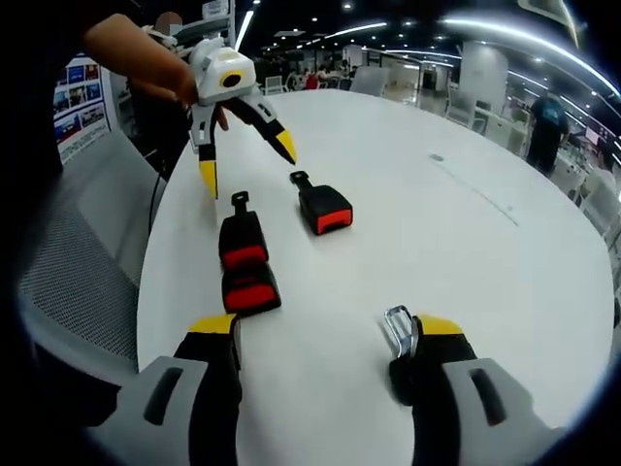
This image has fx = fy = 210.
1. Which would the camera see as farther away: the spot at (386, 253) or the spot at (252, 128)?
the spot at (252, 128)
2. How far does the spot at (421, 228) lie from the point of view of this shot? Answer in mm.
236 millimetres
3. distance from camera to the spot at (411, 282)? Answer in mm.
182 millimetres
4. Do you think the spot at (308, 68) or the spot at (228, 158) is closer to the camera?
the spot at (228, 158)
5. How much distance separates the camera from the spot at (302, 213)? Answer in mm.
268 millimetres
